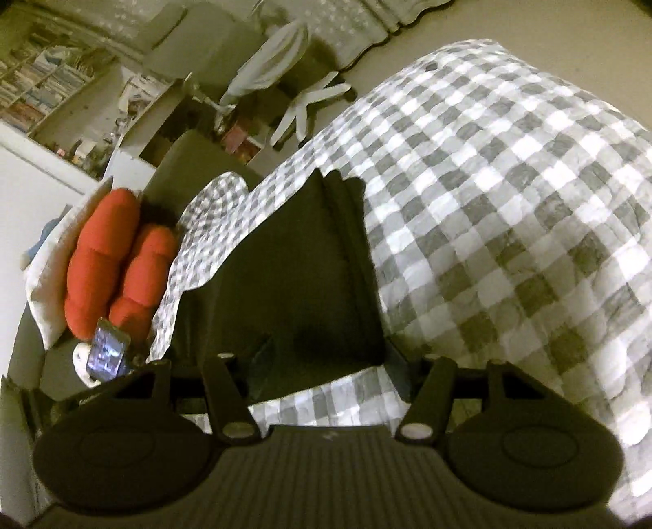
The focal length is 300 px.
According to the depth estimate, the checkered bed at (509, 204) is 0.141 meters from the camera.
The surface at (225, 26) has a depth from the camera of 1.142 meters.
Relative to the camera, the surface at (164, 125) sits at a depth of 1.481 meters.
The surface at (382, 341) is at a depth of 0.165 meters.
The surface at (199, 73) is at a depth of 1.162 meters.
